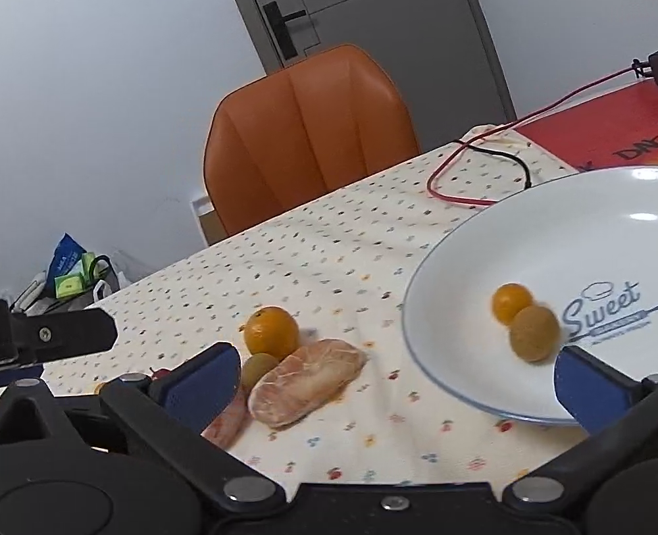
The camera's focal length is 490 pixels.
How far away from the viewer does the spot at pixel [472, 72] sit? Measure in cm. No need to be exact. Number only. 185
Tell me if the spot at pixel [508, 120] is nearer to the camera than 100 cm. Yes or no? no
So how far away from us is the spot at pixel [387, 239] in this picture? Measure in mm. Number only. 436
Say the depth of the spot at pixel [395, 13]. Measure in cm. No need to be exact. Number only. 175
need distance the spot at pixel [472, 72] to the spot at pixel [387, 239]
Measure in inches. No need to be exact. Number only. 67
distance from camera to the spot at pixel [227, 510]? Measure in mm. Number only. 56
